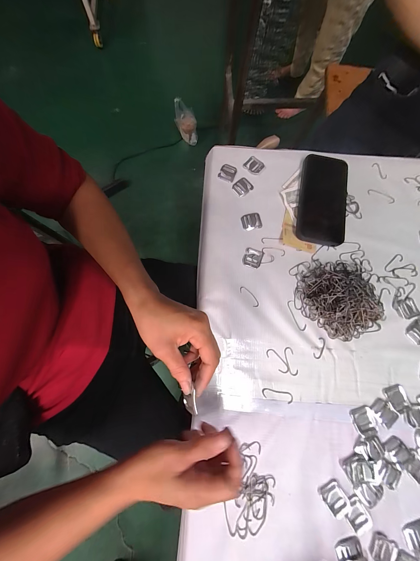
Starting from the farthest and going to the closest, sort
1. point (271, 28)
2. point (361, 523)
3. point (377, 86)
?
point (271, 28), point (377, 86), point (361, 523)

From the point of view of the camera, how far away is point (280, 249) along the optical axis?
1.268 feet

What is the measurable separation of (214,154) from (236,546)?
1.990 ft

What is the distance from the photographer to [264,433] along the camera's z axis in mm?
331

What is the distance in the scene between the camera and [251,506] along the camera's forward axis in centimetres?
31.6

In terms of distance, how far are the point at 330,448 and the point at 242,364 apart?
16.9 centimetres

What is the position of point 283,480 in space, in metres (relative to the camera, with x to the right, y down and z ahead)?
(0.103, 0.282, 0.325)

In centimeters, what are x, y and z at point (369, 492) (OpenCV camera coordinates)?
(22.1, 29.5, 32.7)

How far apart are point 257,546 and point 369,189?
0.59 metres

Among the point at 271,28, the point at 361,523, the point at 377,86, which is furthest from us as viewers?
the point at 271,28

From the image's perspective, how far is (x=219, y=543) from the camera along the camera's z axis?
1.012 feet

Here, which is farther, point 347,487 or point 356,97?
point 356,97

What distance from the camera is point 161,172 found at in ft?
4.08

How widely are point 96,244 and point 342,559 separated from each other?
20.48 inches

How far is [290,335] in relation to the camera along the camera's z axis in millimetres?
361

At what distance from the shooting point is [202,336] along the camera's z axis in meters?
0.23

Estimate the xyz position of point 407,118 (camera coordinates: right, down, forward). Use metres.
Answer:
(0.430, -0.357, 0.487)

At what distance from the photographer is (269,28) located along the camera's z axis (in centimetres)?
105.2

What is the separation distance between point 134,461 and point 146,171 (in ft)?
4.38

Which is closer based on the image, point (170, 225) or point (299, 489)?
point (299, 489)

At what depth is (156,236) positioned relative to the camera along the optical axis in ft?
3.90

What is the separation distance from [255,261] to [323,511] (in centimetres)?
36.3

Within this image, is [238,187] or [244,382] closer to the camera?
[244,382]
